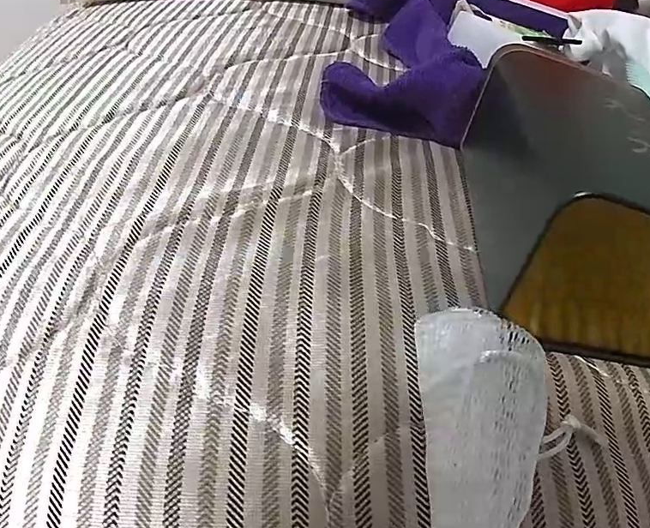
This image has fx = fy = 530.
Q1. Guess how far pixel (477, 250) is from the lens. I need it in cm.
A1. 19.0 cm.

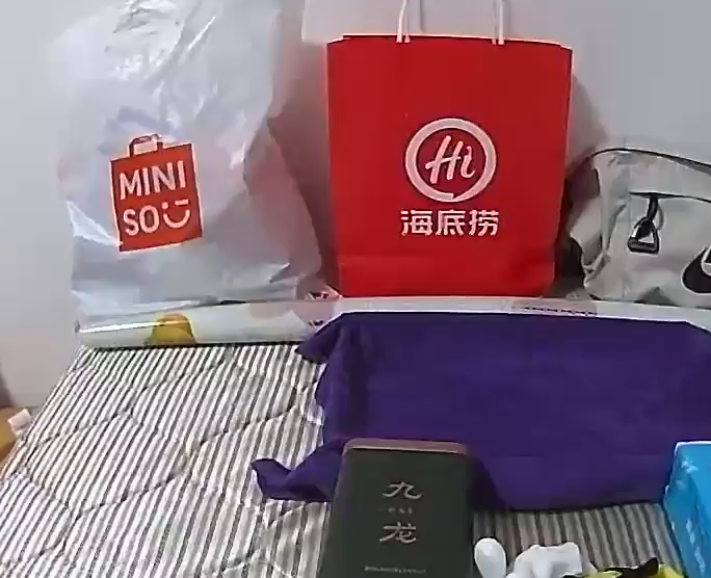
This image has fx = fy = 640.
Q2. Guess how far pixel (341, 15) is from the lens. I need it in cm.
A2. 65.8 cm.

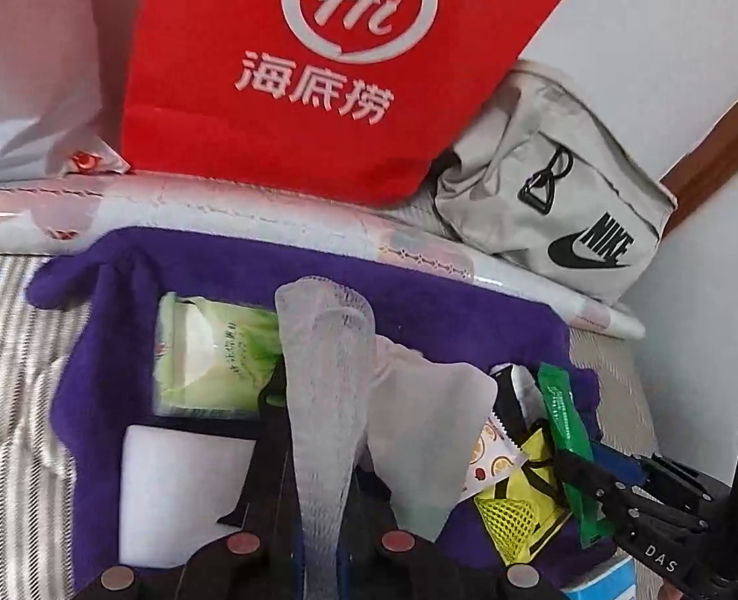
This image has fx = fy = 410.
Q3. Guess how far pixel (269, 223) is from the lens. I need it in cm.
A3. 21.4 cm.

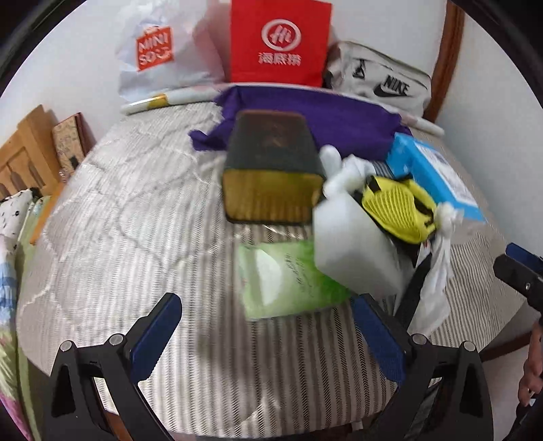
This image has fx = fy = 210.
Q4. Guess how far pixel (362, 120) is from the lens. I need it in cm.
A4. 35.2 cm.

